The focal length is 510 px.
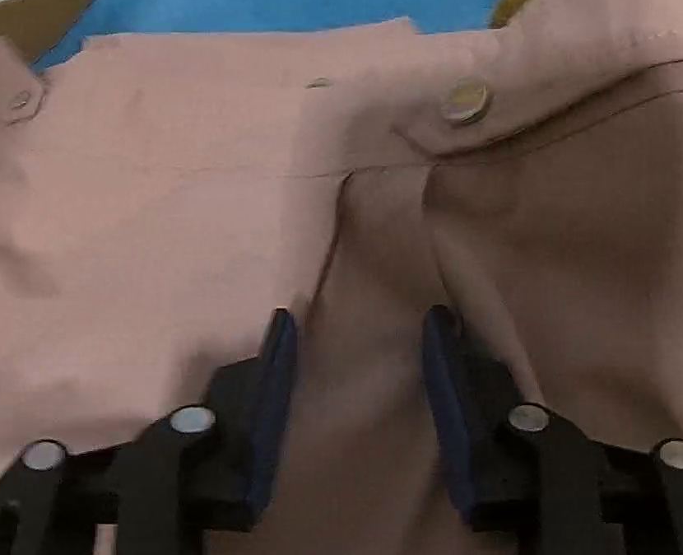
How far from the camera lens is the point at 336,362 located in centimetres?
11.7

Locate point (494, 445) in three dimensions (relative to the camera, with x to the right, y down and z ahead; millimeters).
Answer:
(25, 28, 77)

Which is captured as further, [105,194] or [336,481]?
[105,194]

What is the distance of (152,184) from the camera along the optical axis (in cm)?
16.1

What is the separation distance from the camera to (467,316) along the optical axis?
10.9 cm

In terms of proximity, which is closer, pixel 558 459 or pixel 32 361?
pixel 558 459

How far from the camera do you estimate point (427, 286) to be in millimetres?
117

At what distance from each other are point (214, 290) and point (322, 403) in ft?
0.155

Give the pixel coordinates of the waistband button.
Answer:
(465, 98)

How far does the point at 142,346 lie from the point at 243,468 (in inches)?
2.76

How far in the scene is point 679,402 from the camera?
76mm

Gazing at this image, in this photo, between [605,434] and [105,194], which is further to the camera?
[105,194]

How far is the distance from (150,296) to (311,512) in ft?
0.256

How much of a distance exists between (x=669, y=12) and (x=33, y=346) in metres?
0.188

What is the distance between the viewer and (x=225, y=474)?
0.073 metres

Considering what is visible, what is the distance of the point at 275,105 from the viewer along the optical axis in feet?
0.535

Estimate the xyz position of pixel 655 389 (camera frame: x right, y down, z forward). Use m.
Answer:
(0.058, 0.023, 0.081)

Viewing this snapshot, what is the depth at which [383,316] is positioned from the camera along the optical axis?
0.120 m
